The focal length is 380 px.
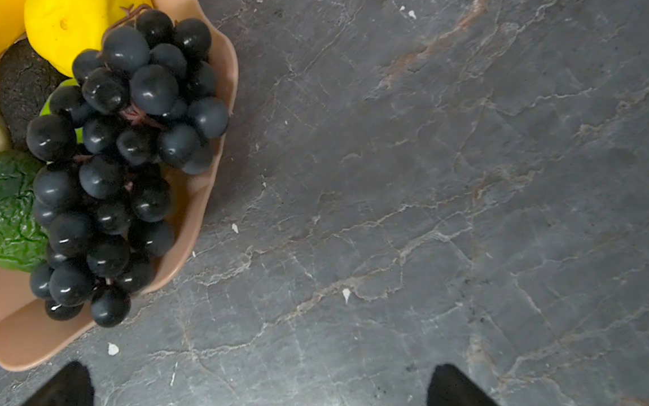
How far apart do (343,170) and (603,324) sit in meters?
0.157

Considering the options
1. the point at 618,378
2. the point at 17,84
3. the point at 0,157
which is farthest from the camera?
the point at 618,378

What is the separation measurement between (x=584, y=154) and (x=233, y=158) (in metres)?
0.210

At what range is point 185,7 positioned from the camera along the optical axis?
0.208m

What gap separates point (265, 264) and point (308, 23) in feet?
0.518

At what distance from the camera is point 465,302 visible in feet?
0.787

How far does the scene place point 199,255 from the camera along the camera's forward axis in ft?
0.813

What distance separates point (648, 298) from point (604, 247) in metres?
0.030

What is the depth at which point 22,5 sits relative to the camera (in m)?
0.194

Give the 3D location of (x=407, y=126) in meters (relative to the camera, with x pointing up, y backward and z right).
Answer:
(0.046, -0.249, 0.051)

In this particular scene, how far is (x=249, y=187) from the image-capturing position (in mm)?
250

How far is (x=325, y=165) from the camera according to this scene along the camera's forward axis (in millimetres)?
249

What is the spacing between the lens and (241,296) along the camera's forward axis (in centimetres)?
24.5

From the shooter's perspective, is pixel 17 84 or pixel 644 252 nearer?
pixel 17 84

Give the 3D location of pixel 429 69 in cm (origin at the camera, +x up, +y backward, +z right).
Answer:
(8.2, -25.2, 6.5)

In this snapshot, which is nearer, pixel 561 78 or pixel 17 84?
pixel 17 84

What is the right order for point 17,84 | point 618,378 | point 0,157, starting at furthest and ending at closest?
1. point 618,378
2. point 17,84
3. point 0,157

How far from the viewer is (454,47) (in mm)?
252

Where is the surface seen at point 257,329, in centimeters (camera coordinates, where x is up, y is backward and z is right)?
(-7.3, -24.3, -4.4)

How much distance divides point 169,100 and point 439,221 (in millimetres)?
171

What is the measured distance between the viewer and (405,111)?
250 mm

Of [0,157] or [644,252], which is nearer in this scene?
[0,157]

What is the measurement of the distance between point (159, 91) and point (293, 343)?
0.540 feet
